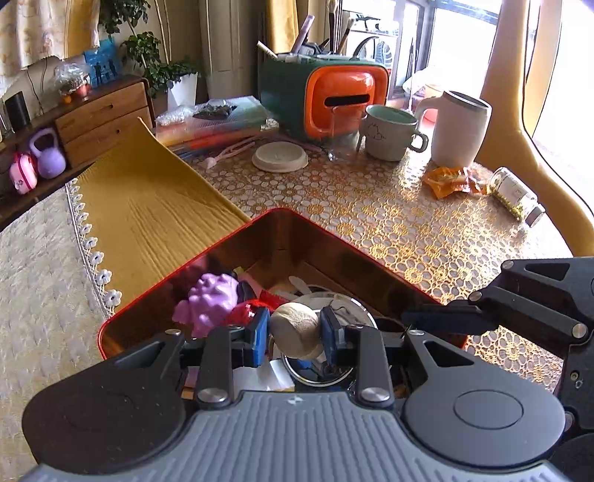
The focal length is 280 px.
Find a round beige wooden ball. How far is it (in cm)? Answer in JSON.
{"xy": [297, 330], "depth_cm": 13.1}
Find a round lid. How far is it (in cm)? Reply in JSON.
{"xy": [280, 155], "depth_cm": 39.8}
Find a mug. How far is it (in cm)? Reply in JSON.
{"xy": [390, 133], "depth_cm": 37.5}
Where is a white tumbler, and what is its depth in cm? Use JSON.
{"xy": [460, 129], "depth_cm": 35.0}
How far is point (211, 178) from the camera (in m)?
0.373
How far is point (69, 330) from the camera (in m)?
0.199
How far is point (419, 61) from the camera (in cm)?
201.5
